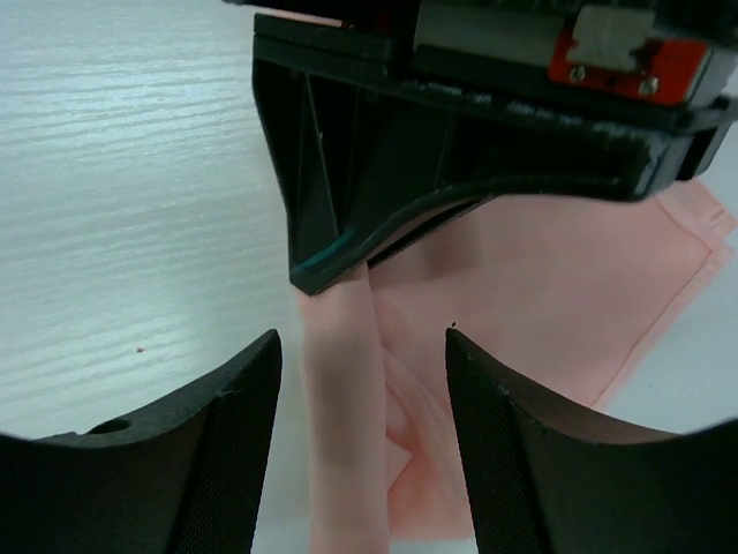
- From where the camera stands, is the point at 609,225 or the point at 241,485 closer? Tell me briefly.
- The point at 241,485 is closest.
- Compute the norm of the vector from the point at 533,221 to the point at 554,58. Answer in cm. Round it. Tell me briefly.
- It's about 14 centimetres.
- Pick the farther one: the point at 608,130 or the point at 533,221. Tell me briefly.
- Farther: the point at 533,221
